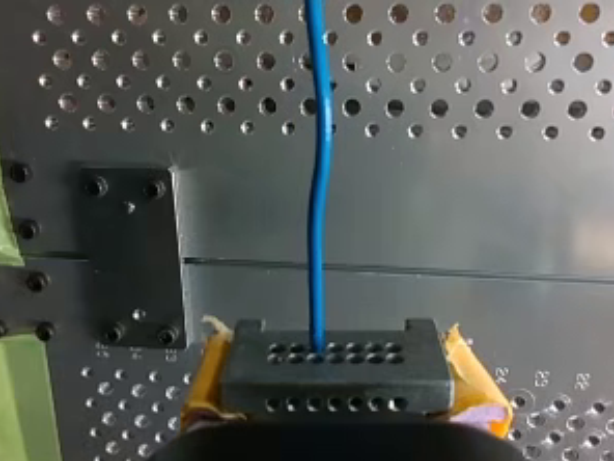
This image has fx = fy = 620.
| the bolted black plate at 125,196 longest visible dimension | 10 cm |
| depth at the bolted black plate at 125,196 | 32 cm |
